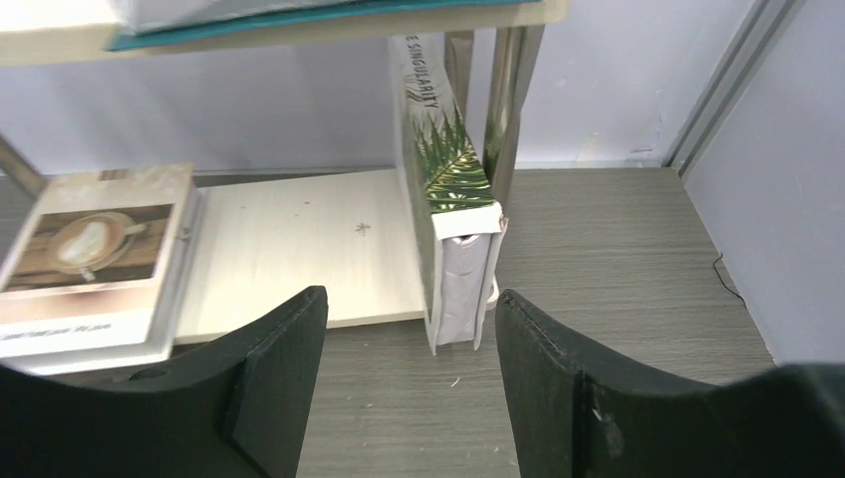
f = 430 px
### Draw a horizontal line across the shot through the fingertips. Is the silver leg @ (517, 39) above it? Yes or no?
Yes

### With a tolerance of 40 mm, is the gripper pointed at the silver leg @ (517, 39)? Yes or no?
No

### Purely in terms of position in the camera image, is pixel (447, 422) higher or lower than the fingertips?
Lower

